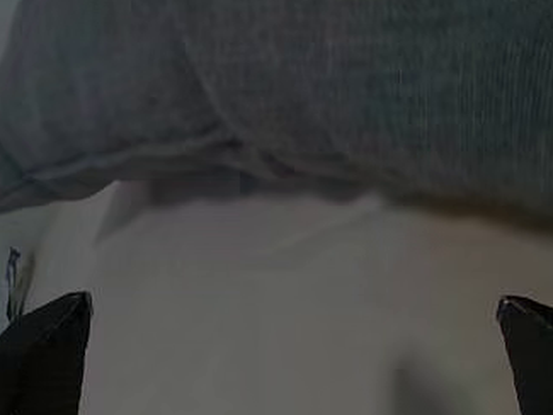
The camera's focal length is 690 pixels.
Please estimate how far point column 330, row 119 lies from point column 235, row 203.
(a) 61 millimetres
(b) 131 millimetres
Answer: b
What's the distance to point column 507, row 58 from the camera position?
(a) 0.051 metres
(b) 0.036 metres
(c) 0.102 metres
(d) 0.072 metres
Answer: c
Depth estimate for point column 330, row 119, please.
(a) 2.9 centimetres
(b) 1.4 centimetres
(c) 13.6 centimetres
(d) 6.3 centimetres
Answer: c
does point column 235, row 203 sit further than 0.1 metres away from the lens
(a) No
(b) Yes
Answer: b
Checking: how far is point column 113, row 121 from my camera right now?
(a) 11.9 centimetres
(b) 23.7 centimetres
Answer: b
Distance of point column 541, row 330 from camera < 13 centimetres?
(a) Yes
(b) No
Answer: a
